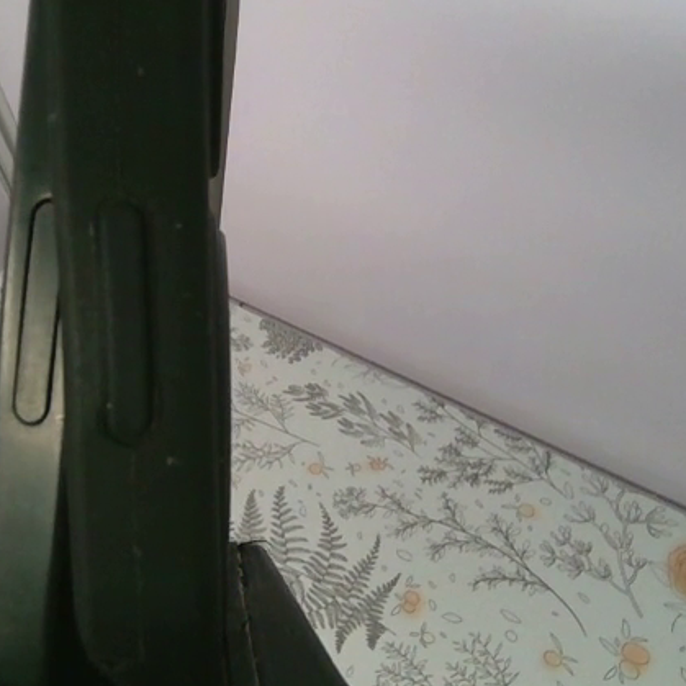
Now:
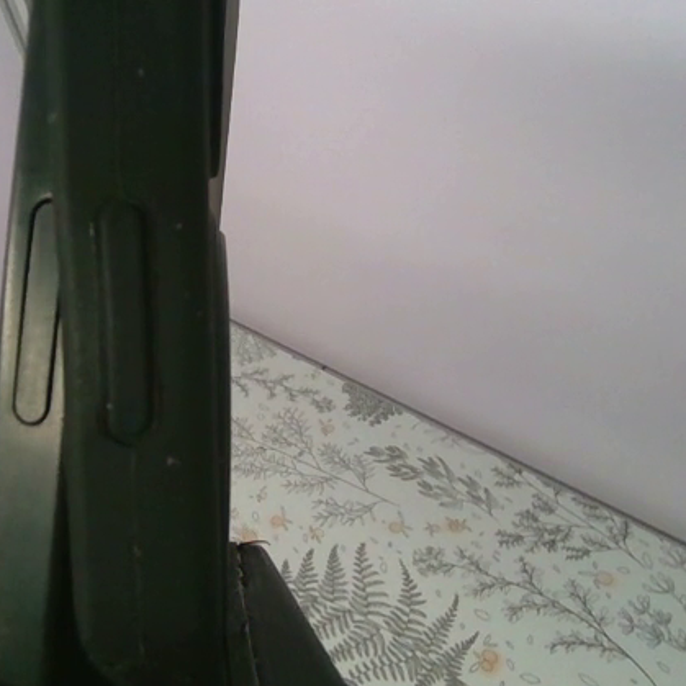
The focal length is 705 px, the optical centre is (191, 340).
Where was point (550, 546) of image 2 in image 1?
[473, 480]
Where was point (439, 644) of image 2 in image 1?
[360, 588]
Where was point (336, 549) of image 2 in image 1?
[253, 494]
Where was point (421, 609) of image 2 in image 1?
[342, 553]
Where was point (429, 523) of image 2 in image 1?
[350, 462]
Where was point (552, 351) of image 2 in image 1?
[475, 275]
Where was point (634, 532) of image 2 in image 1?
[556, 462]
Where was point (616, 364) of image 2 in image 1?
[541, 286]
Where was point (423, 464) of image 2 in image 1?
[344, 401]
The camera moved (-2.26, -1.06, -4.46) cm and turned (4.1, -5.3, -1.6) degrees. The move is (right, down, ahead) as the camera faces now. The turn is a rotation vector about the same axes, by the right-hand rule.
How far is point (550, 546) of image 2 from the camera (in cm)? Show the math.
Match in image 1: (473, 480)
Lens distortion: small
Corrected for the turn = (473, 480) rotated by (-4.1, 5.3, 1.6) degrees = (553, 550)
Parallax in y = 550 - 546 = 4 px, too small to triangulate
Depth by eye: about 47.6 cm
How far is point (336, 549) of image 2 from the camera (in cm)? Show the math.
Match in image 1: (253, 494)
Lens distortion: small
Corrected for the turn = (253, 494) rotated by (-4.1, 5.3, 1.6) degrees = (316, 553)
Parallax in x = 316 - 336 = -20 px
Pixels from centre = 316 - 191 = 125 px
Depth = (focal length * move right - pixels from centre * move ahead) / parallax = (705 * (-2.26) - 125 * (-4.46)) / (-20) = (-1593.3 - (-557.5)) / (-20) = -1035.8 / (-20) = 51.8 cm
